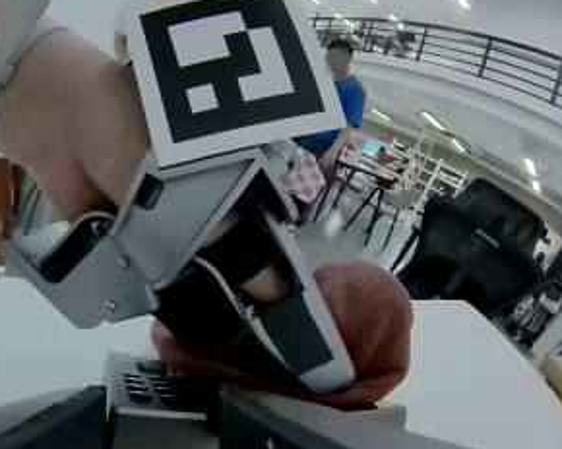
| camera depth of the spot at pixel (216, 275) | 5 inches |
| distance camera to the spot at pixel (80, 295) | 4 inches |
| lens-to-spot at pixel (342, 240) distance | 120 inches |
